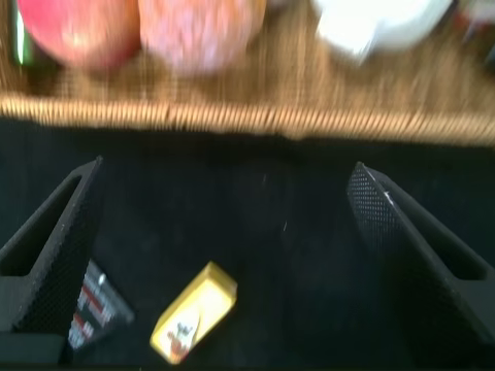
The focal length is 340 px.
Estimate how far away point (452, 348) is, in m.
0.074
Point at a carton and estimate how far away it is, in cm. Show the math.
Pixel: (193, 311)
Opposite edges: (159, 353), (228, 276)
Size in the image = √((228 − 159)² + (353 − 276)²) = 103 px
True size ≈ 7.1 cm
Depth = focal length × true size / size in the image = 340 × 7.1 / 103 = 23.4 cm
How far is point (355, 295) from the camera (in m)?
0.249
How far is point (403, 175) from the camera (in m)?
0.240
